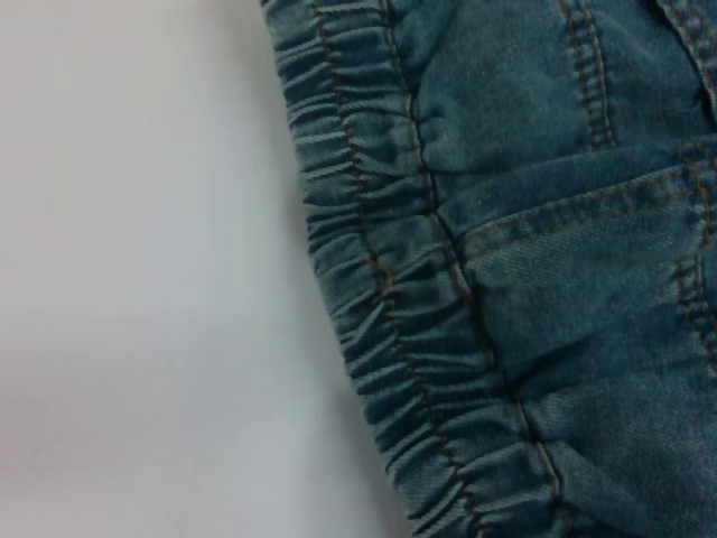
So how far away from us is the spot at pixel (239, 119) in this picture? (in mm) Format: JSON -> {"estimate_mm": 231}
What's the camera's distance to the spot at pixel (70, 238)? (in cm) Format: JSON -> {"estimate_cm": 22.2}
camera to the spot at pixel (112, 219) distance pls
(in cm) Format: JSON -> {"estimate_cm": 22.3}
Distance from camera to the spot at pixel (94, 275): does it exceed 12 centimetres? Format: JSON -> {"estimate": true}
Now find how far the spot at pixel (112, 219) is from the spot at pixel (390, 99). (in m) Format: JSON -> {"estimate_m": 0.098}
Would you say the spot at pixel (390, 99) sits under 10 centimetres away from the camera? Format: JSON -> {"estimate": false}
